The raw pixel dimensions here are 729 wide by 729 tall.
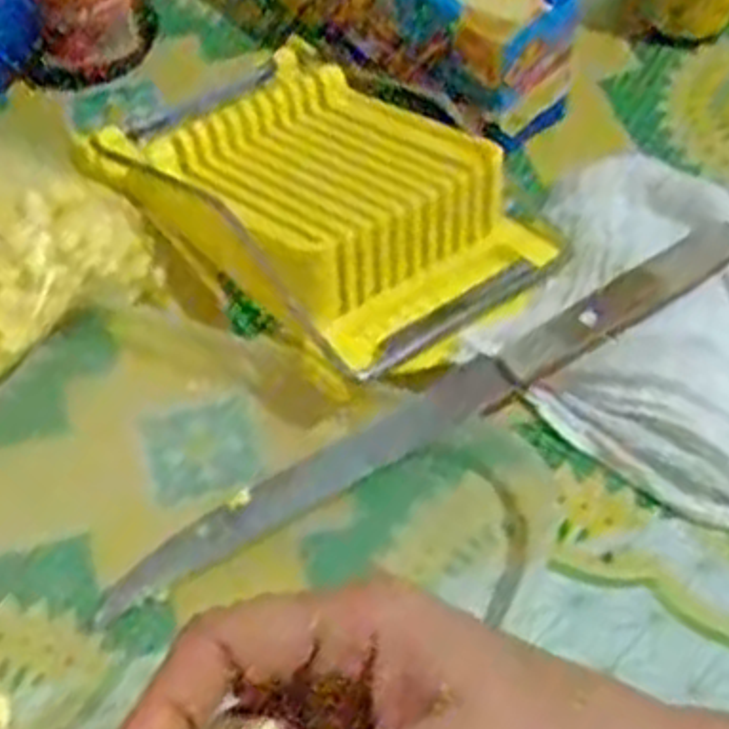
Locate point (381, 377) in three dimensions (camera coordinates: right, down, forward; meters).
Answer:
(0.006, 0.005, 0.462)

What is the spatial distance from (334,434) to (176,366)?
0.232 ft

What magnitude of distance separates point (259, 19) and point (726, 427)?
32.2 cm

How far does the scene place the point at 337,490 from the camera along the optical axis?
1.455 ft

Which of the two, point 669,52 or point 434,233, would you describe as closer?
point 434,233

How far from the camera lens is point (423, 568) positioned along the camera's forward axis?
17.03 inches

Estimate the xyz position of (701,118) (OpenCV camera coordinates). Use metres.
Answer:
(0.148, -0.108, 0.558)

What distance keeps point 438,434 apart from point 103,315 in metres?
0.141

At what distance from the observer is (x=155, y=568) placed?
42.5cm

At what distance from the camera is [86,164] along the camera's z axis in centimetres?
53.6

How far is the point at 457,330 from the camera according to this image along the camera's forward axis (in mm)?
473

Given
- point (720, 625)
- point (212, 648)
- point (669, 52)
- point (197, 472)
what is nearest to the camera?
point (212, 648)

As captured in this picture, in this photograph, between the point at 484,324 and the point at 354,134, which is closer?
the point at 484,324

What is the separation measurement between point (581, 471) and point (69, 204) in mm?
218

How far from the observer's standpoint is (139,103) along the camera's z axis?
60.4 centimetres

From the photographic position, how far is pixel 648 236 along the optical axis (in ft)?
1.638

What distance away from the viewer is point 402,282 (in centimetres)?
48.8

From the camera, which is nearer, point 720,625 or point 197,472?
point 720,625

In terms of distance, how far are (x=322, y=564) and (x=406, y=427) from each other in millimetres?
60

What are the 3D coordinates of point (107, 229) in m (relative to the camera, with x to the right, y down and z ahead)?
(-0.101, -0.053, 0.488)

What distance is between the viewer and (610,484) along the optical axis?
1.494ft

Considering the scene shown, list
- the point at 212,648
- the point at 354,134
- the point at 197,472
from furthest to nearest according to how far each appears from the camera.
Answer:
the point at 354,134 > the point at 197,472 > the point at 212,648

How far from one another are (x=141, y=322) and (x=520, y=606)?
18.4 centimetres
